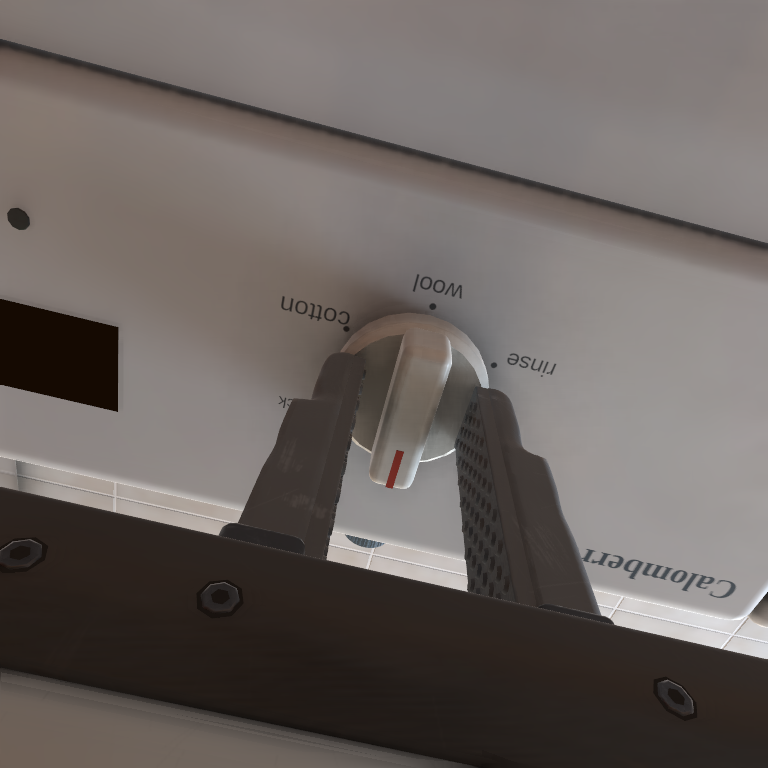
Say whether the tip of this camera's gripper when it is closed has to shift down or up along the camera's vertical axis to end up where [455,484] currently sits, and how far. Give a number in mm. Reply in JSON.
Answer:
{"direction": "down", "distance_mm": 28}

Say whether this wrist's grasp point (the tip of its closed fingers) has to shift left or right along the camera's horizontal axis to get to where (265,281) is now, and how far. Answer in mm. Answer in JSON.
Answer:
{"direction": "left", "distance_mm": 41}

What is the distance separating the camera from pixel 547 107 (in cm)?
13.1

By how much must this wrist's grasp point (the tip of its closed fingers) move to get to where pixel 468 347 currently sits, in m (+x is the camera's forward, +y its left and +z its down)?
(-0.005, -0.015, -0.015)

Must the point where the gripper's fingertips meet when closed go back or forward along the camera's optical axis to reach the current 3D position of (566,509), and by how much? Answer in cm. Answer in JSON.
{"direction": "forward", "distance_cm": 2.9}

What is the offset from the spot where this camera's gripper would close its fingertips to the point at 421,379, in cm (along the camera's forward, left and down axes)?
(-1.7, -0.1, -0.6)

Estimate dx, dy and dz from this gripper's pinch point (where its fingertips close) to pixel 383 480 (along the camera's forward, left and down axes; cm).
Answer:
(-0.2, 0.8, 2.2)

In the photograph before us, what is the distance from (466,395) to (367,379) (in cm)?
2.8

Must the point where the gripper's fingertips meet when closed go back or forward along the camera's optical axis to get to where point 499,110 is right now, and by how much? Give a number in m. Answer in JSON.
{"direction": "back", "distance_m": 0.021}

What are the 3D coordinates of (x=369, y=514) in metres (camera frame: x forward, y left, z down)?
(0.188, 0.005, 0.045)

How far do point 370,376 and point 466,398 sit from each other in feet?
0.091

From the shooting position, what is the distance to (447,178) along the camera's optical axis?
0.138m

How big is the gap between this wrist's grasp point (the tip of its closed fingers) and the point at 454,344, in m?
0.020

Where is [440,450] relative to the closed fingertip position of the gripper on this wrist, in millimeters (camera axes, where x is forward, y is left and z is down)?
(8, -9, 15)

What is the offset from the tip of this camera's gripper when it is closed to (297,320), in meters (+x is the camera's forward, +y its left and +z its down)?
(0.004, 0.033, -0.023)

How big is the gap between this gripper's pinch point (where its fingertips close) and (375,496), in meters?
0.047

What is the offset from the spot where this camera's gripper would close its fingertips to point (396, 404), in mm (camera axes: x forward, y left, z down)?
(-13, 5, 0)

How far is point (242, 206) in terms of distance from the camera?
5.60 inches

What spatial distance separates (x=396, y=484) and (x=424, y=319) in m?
0.046

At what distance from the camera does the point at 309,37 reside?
0.417ft
